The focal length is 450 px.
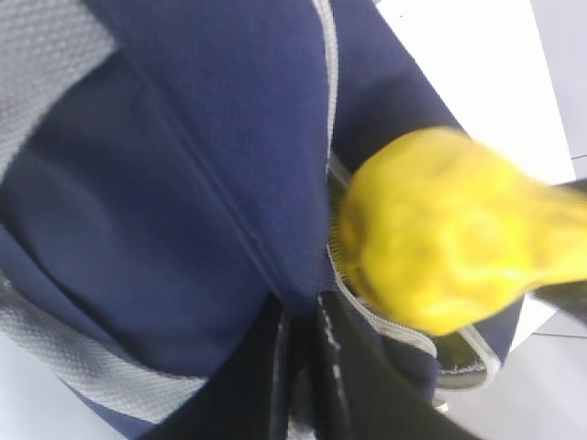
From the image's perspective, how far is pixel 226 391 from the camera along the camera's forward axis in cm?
7.4

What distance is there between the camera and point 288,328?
10.0cm

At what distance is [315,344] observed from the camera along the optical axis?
102mm

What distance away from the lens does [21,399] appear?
9.39 inches

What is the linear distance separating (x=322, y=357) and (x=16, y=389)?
220 mm

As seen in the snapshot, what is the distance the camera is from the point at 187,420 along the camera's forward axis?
0.217ft

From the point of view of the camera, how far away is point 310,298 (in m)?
0.102

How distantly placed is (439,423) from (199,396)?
0.037 meters

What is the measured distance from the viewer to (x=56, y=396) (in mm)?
248

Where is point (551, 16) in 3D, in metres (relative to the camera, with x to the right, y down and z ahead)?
(0.419, -0.307, 0.738)

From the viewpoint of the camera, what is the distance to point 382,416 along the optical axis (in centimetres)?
6.7

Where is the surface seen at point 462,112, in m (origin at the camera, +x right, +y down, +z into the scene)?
(0.204, -0.112, 0.548)

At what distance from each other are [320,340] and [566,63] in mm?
859

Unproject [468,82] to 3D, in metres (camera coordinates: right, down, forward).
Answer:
(0.216, -0.151, 0.562)

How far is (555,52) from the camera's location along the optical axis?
758 millimetres
